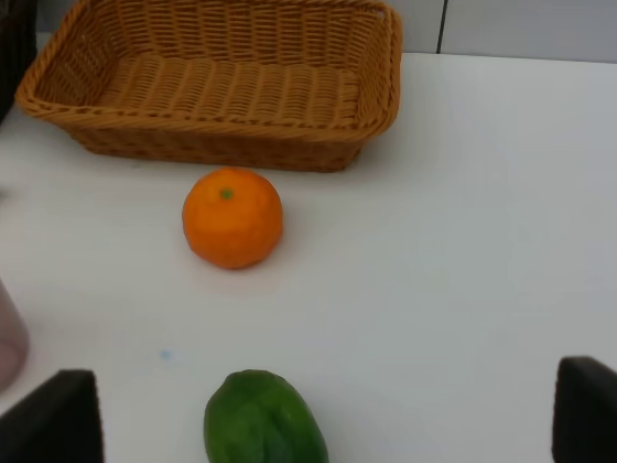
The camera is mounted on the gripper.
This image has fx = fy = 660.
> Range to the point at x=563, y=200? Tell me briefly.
Looks like 0.526 m.
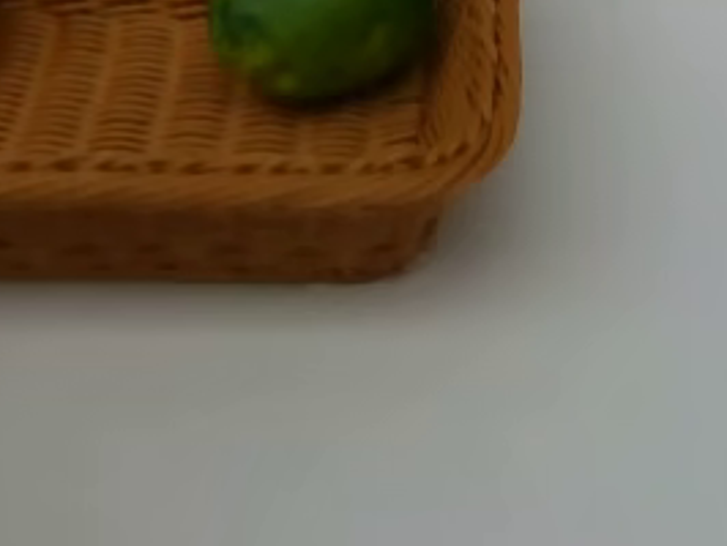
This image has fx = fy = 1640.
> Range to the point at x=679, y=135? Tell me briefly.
Looks like 0.642 m.
